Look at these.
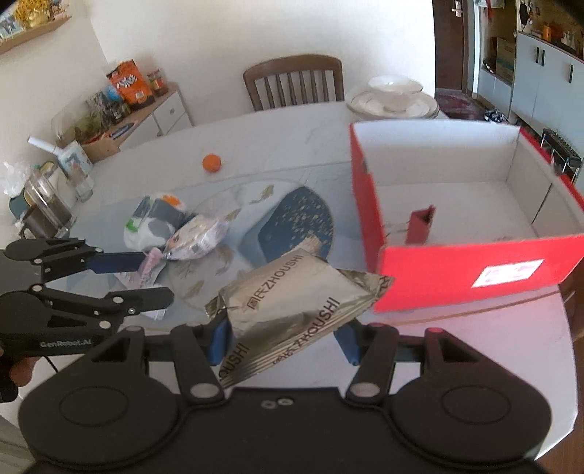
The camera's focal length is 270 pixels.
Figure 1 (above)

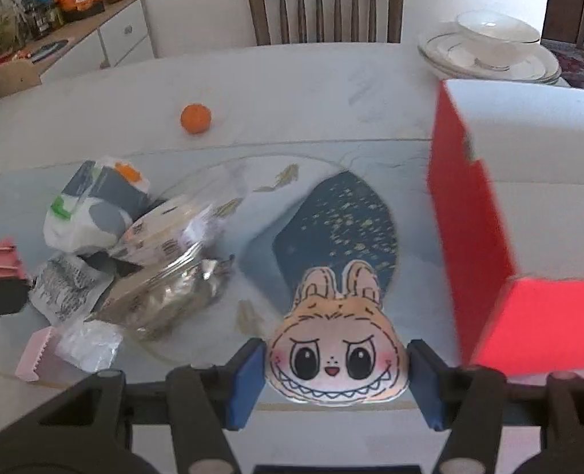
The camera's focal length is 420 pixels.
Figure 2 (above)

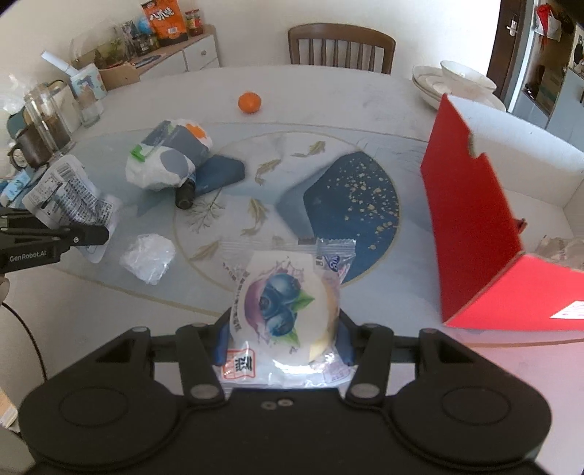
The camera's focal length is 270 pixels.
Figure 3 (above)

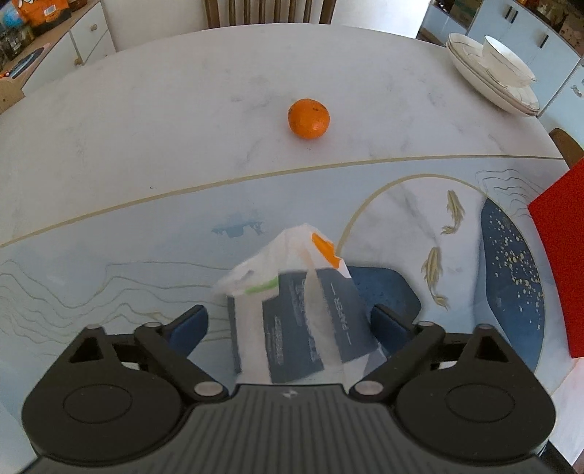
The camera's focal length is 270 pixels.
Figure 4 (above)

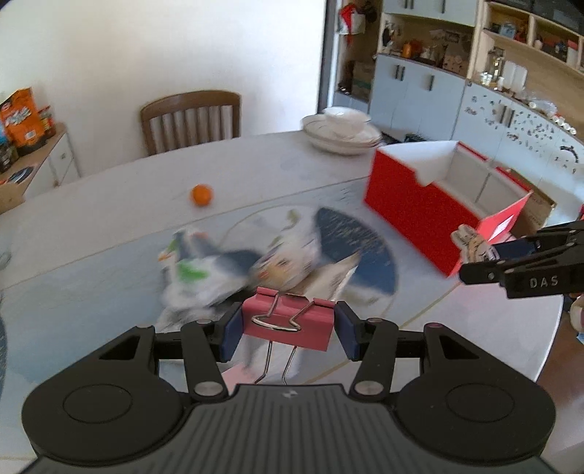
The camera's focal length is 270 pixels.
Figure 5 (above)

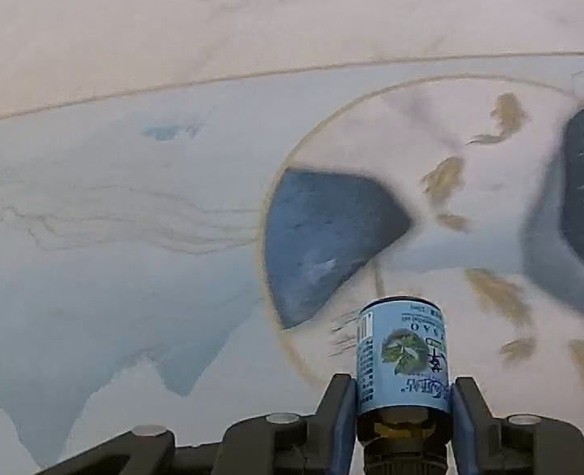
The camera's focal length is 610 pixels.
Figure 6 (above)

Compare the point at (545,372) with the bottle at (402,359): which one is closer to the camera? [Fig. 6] bottle at (402,359)
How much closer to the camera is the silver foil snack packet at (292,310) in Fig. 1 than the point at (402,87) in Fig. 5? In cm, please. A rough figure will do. 195
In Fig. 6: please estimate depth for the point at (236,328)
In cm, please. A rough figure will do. 26
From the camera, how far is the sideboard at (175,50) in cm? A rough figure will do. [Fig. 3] 76
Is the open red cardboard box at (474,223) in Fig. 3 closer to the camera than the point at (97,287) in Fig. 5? Yes
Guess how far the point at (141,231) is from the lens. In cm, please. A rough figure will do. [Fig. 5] 39
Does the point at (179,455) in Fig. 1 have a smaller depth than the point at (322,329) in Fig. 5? Yes
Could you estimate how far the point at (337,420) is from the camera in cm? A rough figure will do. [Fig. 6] 12
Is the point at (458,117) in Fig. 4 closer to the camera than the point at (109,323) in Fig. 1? No
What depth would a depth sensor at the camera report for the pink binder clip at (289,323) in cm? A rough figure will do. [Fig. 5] 14
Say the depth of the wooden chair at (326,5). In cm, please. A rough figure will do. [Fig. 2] 115
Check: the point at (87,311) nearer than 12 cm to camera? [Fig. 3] No
